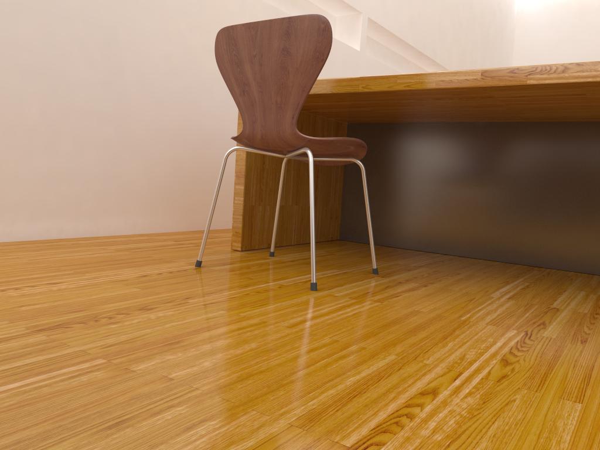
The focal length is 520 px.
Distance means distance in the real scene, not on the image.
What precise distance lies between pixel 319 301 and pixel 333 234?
1.27 meters

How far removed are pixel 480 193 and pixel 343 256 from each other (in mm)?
646

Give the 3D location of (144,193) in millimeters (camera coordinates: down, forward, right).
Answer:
(-135, 2238, -670)

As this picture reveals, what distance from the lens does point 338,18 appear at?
3.75 m

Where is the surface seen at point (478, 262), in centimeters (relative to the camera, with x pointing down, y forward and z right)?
(15, 203, 70)

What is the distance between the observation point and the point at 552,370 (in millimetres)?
831

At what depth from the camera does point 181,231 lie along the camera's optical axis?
2430 millimetres

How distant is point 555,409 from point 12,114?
1.79 meters

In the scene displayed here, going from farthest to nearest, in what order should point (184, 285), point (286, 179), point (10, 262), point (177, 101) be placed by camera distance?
point (177, 101), point (286, 179), point (10, 262), point (184, 285)

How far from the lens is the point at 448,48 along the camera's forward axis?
5124mm

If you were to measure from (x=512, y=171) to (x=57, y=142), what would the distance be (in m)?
1.73

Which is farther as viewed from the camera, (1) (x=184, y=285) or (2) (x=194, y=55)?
(2) (x=194, y=55)

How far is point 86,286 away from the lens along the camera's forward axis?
119cm

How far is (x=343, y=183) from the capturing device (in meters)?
2.48

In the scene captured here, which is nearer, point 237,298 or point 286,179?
point 237,298

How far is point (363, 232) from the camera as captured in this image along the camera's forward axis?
7.97 ft

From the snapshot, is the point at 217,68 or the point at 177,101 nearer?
the point at 177,101

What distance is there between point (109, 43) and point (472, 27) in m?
4.72

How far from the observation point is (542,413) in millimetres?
661

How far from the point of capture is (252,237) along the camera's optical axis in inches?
77.0

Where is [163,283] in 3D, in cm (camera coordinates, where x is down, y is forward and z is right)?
(14, 128, -34)

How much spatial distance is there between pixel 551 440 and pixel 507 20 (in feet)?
24.1

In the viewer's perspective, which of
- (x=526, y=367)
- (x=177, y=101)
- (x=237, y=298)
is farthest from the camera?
(x=177, y=101)
